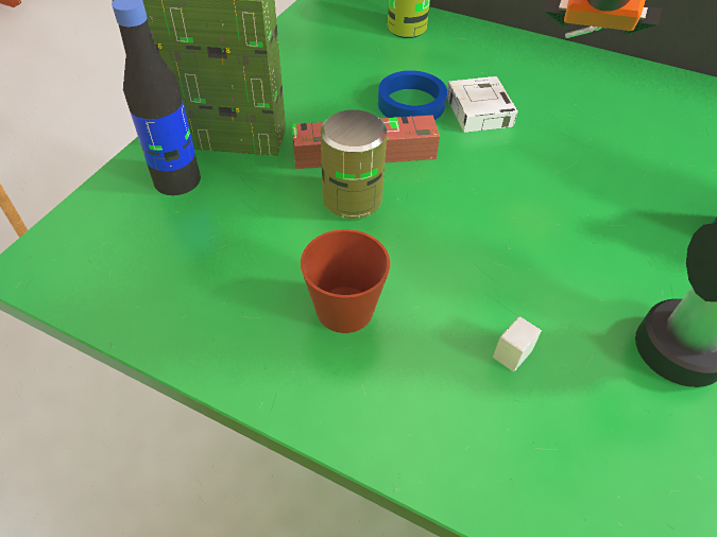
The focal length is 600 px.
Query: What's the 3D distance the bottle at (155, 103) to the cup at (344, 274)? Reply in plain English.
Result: It comes to 27.7 centimeters.
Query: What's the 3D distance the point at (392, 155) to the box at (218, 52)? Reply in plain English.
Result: It comes to 24.9 centimeters.
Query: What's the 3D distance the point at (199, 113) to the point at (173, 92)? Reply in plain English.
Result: It comes to 10.3 centimeters.
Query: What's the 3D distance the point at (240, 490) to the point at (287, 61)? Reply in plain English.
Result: It comes to 85.6 centimeters.
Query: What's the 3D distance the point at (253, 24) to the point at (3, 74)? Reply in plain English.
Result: It comes to 200.4 centimeters.
